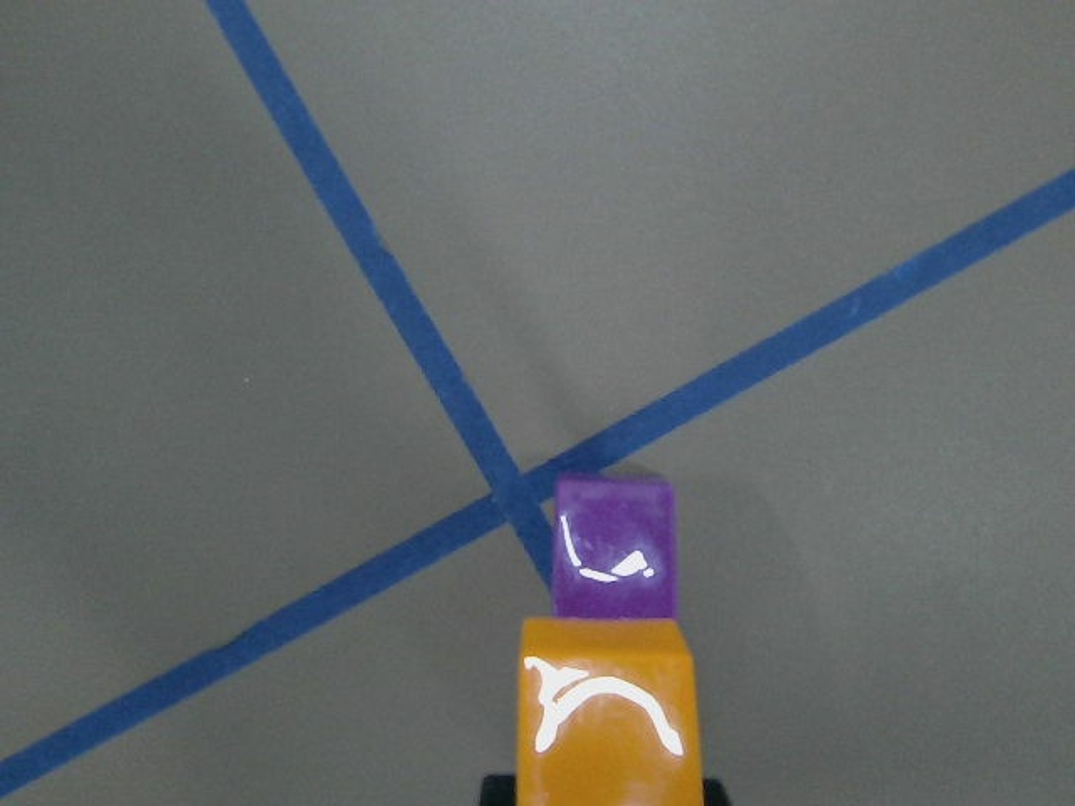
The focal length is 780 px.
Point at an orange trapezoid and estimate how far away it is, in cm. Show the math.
Location: (605, 707)
Opposite edges: (519, 711), (696, 711)
Apparent size = 696 - 519 = 177 px
Real size ≈ 3.2 cm
Depth = focal length · real size / apparent size = 780 · 3.2 / 177 = 14.1 cm
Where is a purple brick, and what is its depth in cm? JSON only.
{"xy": [617, 544], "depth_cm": 19.5}
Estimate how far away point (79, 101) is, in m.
0.228
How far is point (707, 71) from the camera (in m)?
0.217
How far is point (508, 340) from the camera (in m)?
0.222
